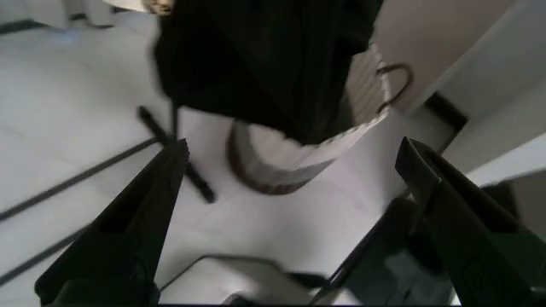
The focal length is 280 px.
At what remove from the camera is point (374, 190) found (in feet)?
3.578

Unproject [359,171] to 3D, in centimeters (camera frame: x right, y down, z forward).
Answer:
(35.8, 6.9, 111.2)

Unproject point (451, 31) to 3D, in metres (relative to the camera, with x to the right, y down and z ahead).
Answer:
(0.728, -0.494, 1.100)

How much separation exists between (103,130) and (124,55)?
0.352m

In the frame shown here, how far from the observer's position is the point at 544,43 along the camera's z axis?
1.089m

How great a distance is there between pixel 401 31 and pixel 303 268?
3.521 feet

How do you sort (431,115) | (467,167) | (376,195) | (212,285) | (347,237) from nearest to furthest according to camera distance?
(212,285) < (467,167) < (347,237) < (376,195) < (431,115)

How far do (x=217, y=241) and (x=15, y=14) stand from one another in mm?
1010

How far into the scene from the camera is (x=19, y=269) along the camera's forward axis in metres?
0.638

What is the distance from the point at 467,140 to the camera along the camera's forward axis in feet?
3.496

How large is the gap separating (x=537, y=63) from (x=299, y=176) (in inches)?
46.36

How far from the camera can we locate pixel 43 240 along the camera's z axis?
680 mm

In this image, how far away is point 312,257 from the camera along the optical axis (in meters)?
0.876

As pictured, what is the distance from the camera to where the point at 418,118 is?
140.6cm

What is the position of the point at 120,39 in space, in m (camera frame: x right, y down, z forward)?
(-0.582, -0.449, 1.070)

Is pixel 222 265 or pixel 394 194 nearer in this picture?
pixel 222 265

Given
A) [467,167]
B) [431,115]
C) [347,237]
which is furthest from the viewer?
[431,115]

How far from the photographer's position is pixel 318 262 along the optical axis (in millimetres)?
875

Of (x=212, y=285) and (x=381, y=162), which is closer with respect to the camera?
(x=212, y=285)

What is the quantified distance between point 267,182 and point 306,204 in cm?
23.1

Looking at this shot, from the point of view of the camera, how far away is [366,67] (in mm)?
757

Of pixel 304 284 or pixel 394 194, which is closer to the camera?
pixel 304 284

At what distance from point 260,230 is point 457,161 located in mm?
688
